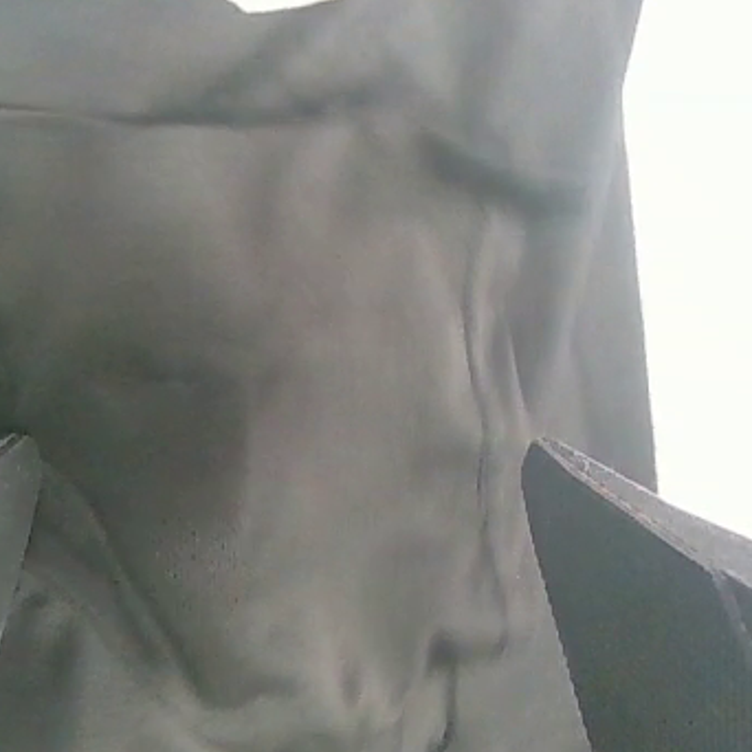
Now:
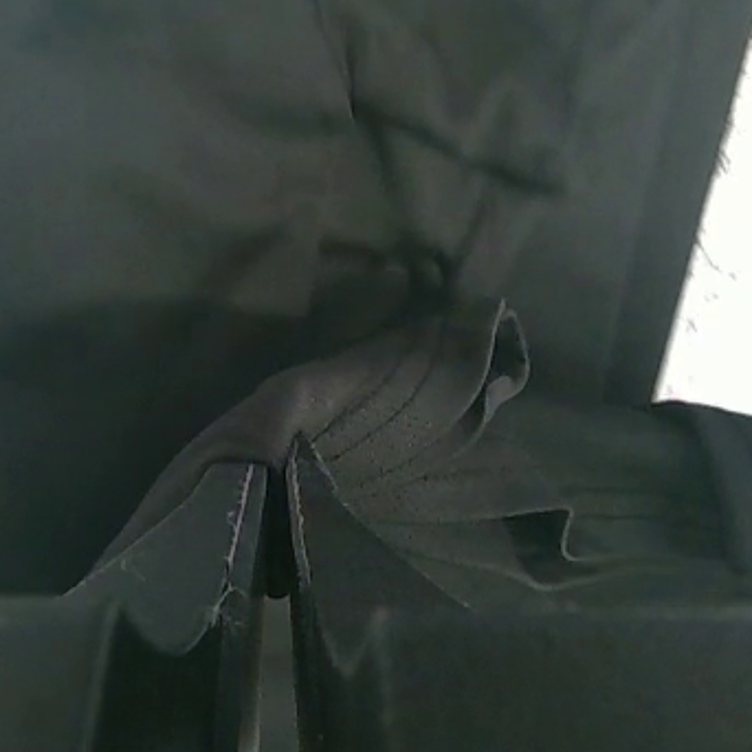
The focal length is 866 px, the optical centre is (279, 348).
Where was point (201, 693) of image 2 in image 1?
on the gripper
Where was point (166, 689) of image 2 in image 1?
on the gripper
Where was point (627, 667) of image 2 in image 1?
on the gripper
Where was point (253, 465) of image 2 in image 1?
on the gripper
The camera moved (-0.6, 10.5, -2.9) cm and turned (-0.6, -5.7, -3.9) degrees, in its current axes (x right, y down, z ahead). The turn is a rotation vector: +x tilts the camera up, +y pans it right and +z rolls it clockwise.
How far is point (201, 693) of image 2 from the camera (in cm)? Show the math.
Same point in image 1: it moves with the camera, so can't triangulate
Depth by eye ~ 4.6 cm
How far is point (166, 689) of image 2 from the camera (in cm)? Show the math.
Same point in image 1: it moves with the camera, so can't triangulate
Depth by eye ~ 4.4 cm
